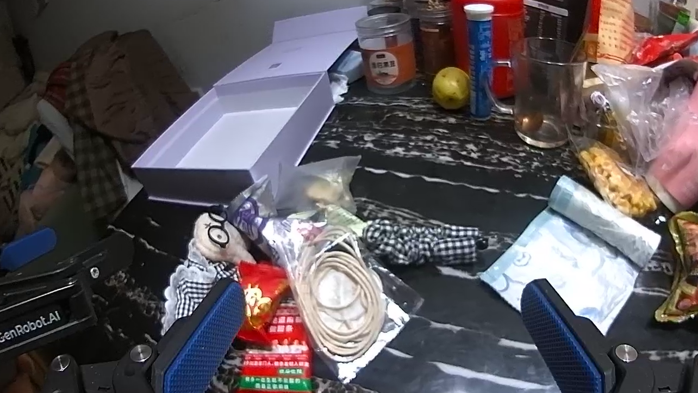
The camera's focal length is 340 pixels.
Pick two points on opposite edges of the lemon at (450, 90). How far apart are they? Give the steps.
Real size: about 5.9 cm
Edge pixels: (450, 66), (450, 110)
Apparent size = 110 - 66 = 44 px
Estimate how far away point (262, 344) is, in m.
0.217
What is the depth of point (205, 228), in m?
0.248
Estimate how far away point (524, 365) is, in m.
0.190
